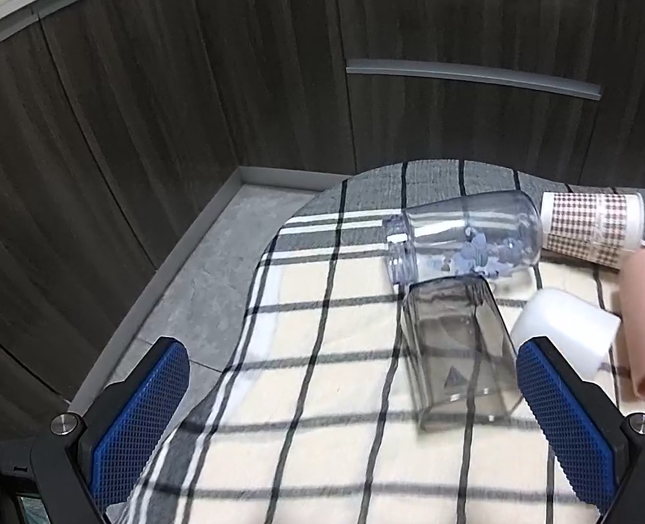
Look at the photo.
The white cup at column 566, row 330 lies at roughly 215 millimetres from the camera.
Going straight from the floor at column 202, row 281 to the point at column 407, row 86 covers 733 millimetres.
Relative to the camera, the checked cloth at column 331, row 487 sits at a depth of 232 millimetres.
